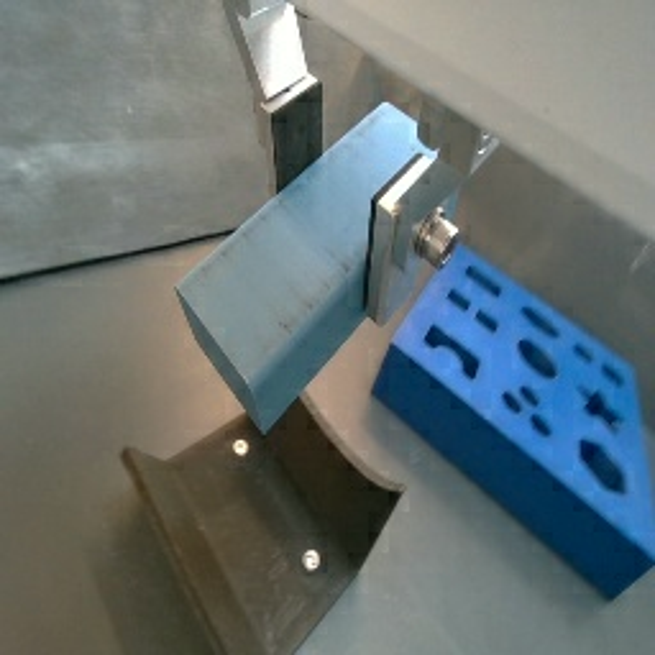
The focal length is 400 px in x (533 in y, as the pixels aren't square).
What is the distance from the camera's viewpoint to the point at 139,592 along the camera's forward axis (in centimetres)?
22.1

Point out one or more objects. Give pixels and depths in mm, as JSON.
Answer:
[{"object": "board", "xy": [525, 390], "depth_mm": 369}]

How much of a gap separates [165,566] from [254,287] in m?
0.176

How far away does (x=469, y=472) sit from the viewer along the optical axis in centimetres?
34.6

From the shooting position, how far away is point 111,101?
0.377 metres

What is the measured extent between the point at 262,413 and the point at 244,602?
15.0cm

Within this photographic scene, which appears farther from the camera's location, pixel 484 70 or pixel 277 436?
pixel 277 436

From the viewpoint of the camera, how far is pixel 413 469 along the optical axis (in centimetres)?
33.6

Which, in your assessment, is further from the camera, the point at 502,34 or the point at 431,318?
the point at 431,318

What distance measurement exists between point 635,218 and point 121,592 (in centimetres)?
25.5

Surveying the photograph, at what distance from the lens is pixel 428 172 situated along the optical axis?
0.112 meters

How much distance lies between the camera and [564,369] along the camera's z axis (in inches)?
16.05

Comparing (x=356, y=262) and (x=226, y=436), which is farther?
(x=226, y=436)

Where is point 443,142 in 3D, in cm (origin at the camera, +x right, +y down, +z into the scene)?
(3.4, -3.8, 10.9)

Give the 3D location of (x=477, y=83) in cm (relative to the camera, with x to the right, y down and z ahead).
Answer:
(2.8, -3.3, 7.1)

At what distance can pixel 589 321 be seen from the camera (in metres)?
0.513

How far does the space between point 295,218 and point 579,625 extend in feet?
1.062

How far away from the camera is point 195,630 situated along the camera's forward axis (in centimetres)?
21.9
